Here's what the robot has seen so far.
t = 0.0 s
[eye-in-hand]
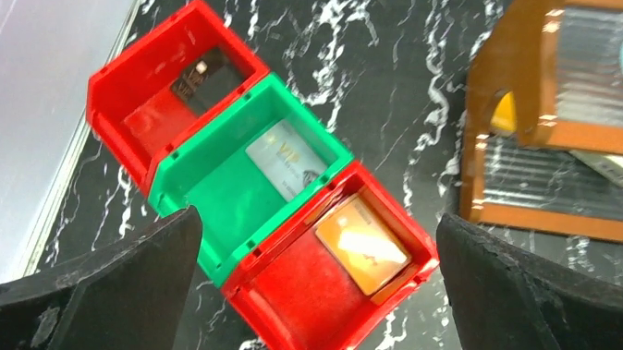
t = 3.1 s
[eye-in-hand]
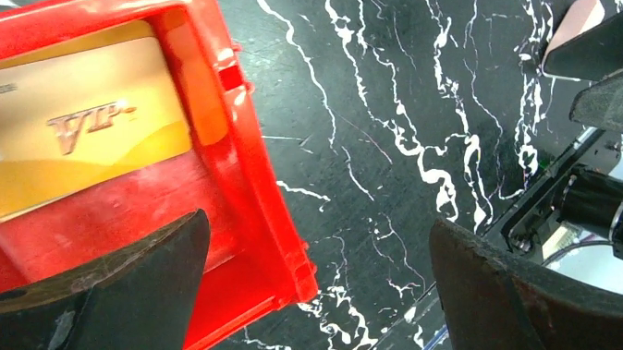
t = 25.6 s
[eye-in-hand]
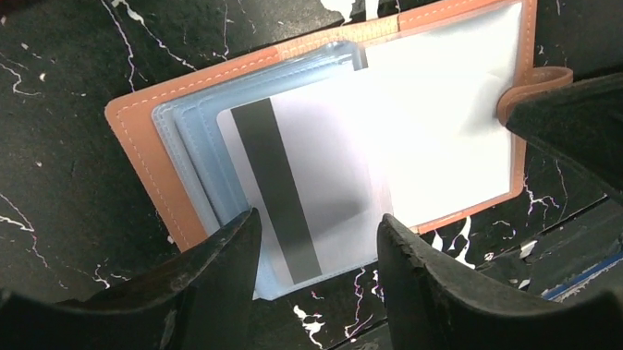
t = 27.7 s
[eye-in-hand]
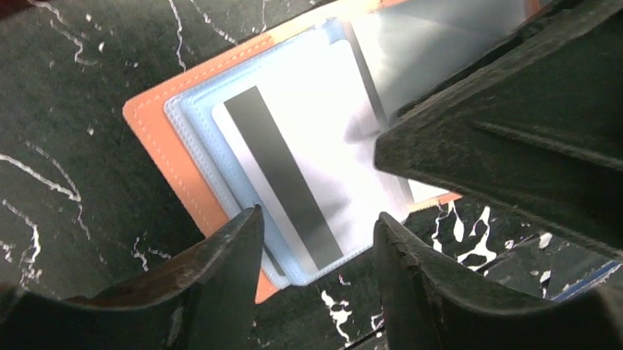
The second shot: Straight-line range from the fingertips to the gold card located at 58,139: eleven centimetres.
